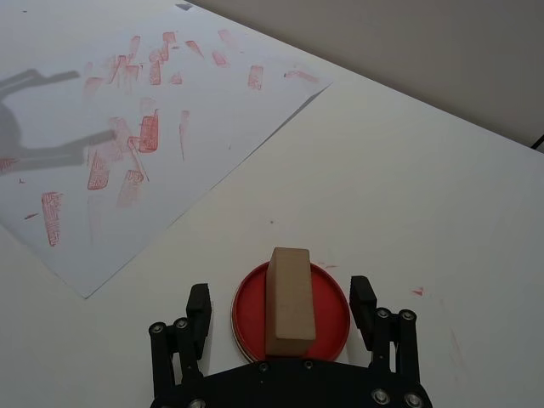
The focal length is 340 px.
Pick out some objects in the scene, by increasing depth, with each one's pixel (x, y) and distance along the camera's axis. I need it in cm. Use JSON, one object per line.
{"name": "wooden block", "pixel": [289, 276], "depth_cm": 16.5}
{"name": "red round ink pad", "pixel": [331, 308], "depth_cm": 17.7}
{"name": "white paper sheet", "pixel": [103, 146], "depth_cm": 24.6}

